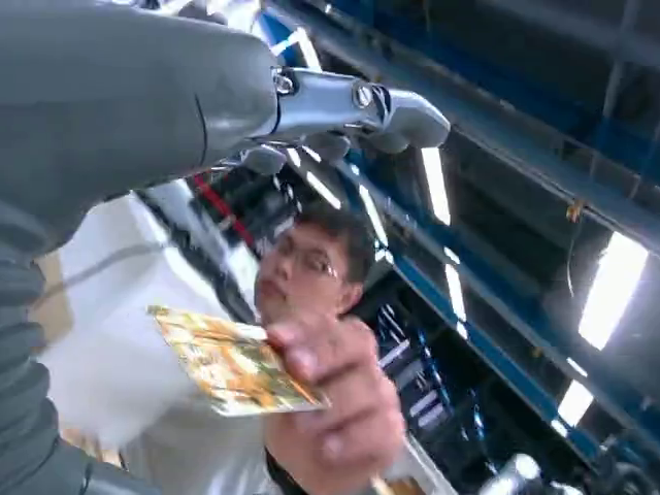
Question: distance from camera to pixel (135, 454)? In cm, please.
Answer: Estimated at 65.4 cm.

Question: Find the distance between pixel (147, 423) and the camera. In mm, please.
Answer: Estimated at 611 mm.

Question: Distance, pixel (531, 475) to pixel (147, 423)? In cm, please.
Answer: Just about 166.3 cm.

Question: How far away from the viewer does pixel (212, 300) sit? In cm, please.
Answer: Close to 54.1 cm.

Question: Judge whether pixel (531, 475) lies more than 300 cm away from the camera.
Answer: No.

